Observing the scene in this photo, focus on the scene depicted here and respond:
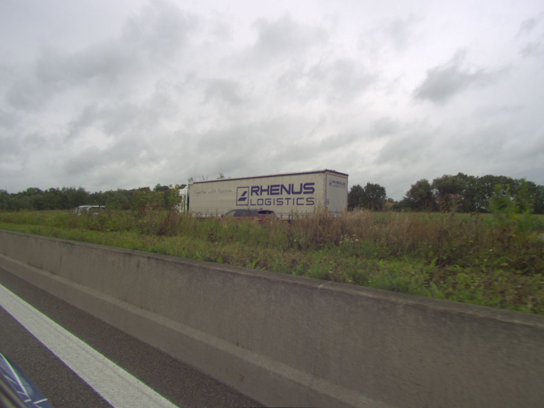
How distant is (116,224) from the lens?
8.91 m

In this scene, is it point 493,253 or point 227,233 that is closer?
point 493,253

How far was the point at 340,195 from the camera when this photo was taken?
18482 mm

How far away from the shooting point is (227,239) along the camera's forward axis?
6028mm

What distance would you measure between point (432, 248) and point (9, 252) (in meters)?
9.82

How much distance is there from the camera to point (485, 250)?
3261 mm

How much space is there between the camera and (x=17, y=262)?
7.98 meters

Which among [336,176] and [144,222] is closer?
[144,222]

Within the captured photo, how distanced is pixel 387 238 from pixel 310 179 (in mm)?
15297

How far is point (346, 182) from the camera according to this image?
18181mm

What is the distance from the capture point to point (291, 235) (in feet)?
17.2

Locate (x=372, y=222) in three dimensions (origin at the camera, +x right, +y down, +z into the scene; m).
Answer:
(1.35, 0.23, 4.50)

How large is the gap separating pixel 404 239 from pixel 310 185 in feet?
53.0

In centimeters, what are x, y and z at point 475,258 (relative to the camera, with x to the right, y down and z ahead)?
(203, 53, 333)

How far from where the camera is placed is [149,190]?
355 inches

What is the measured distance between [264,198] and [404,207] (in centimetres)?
1806

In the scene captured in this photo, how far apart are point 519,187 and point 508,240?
1.69 feet

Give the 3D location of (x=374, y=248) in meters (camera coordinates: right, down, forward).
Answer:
(1.27, 0.53, 4.17)

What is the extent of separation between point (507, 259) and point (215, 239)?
4420 mm

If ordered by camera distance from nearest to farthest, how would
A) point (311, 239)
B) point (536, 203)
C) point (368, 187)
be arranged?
point (536, 203), point (311, 239), point (368, 187)

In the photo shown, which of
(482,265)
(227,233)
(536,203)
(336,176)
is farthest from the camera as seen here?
(336,176)

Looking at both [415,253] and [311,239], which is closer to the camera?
[415,253]

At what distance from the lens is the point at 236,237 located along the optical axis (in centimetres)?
609
